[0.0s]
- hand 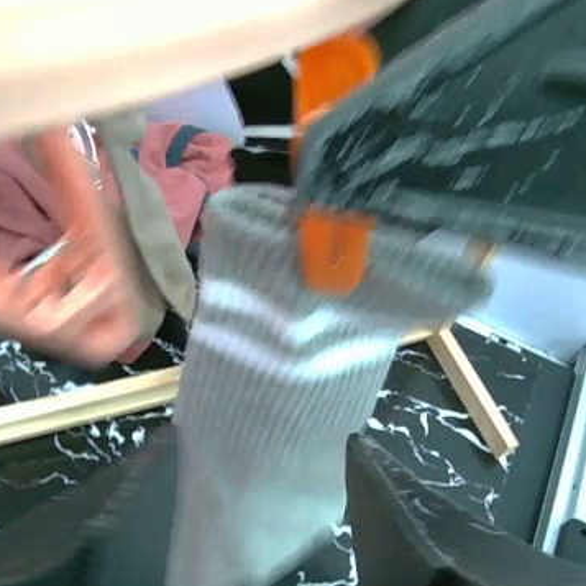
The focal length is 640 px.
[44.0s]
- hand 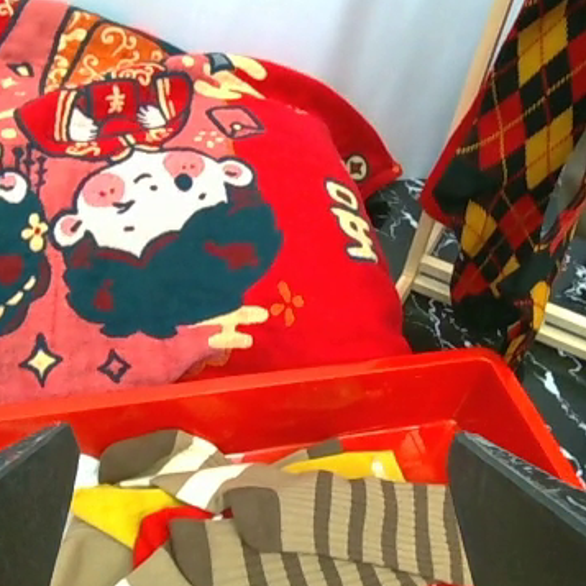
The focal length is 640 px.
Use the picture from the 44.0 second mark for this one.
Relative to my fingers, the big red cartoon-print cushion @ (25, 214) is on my left.
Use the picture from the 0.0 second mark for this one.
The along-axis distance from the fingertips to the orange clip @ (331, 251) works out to 2.6 cm.
